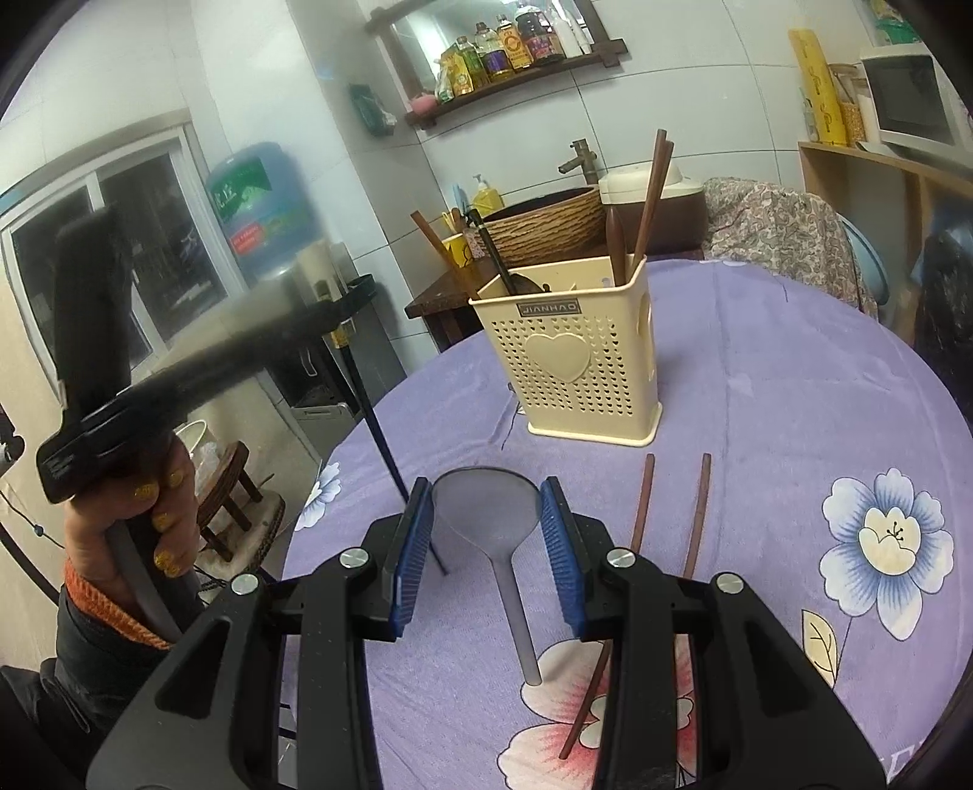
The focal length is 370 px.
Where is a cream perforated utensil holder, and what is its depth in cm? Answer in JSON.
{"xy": [576, 349], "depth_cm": 28.4}
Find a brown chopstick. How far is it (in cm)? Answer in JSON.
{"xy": [650, 459], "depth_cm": 29.1}
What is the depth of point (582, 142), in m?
0.897
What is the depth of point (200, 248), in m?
0.925
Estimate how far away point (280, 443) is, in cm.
113.1
